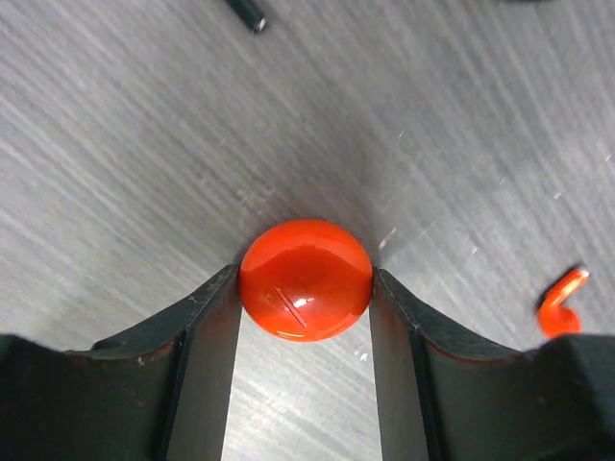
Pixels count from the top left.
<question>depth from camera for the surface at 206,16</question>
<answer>4.1in</answer>
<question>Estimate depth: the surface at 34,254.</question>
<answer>5.7in</answer>
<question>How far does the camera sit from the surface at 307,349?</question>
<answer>6.9in</answer>
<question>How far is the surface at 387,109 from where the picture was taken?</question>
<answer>4.7in</answer>
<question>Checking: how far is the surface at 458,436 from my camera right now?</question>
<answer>2.5in</answer>
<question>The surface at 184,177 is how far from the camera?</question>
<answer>5.1in</answer>
